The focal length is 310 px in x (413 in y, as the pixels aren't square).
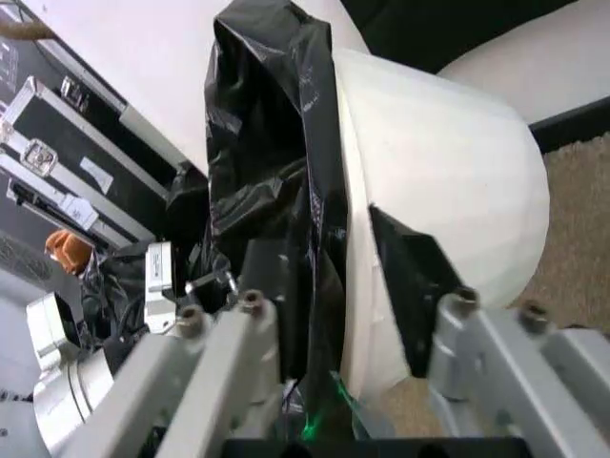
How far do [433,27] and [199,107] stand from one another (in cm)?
51.3

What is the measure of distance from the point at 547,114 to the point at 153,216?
1.23 metres

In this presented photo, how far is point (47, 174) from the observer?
1.02 meters

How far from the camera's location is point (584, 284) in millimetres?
414

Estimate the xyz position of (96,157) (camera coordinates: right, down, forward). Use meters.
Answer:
(-0.734, -0.196, 1.111)

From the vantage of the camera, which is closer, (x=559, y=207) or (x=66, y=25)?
(x=559, y=207)

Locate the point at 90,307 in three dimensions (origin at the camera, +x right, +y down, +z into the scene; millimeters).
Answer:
(-640, 176, 936)

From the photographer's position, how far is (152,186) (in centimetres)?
123.2

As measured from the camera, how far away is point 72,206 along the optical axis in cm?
106.8

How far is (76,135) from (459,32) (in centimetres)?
119.7

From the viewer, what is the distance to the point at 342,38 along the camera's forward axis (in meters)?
0.50

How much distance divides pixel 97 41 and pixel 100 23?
50 millimetres

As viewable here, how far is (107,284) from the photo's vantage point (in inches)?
38.24

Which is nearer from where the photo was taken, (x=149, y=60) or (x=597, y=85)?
(x=597, y=85)

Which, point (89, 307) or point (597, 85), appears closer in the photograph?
point (597, 85)

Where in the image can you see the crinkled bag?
(272, 190)

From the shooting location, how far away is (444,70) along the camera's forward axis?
18.80 inches

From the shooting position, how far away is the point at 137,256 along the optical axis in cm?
105.0
